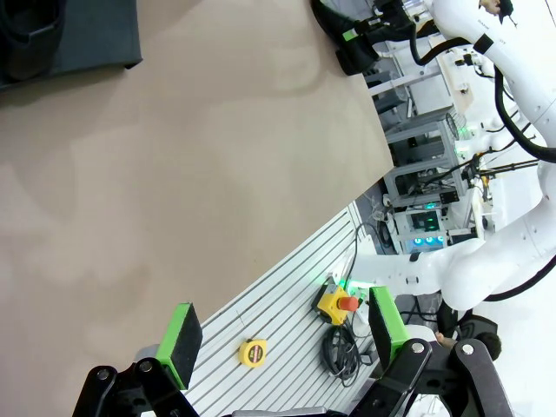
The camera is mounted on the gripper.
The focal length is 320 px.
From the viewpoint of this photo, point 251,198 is 51.2 centimeters away.
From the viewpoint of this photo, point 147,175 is 39.1 centimeters away.
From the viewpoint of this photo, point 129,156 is 37.5 centimeters away.
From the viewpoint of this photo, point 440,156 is 232.0 centimeters away.
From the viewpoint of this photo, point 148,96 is 40.0 centimeters away.
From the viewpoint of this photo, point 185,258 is 41.7 centimeters away.
